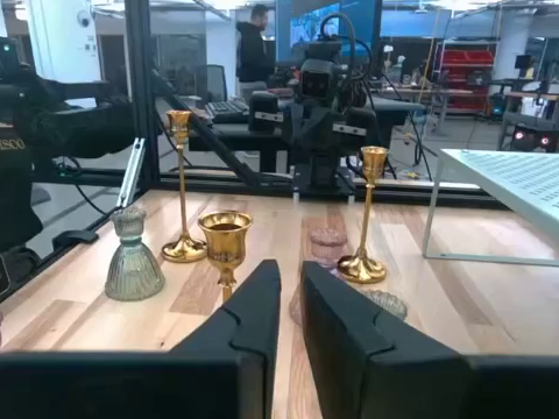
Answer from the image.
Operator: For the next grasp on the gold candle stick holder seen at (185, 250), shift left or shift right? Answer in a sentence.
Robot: To bring the tool in line with the gold candle stick holder seen at (185, 250), nudge it left.
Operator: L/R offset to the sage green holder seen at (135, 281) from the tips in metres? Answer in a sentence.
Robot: Measured sideways from the fingers, the position of the sage green holder seen at (135, 281) is 0.15 m left.
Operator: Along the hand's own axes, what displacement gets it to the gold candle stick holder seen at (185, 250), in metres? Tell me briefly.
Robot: Move 0.11 m left, 0.17 m down and 0.37 m forward.
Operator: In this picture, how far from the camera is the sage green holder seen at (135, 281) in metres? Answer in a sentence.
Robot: The z-distance from the camera to the sage green holder seen at (135, 281) is 0.42 m.
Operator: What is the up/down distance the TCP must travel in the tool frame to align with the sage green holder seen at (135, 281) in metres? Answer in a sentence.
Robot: In the end effector frame, the vertical misalignment between the approach axis and the sage green holder seen at (135, 281) is 0.16 m down.
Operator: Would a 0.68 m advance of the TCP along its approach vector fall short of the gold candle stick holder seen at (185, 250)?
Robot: no
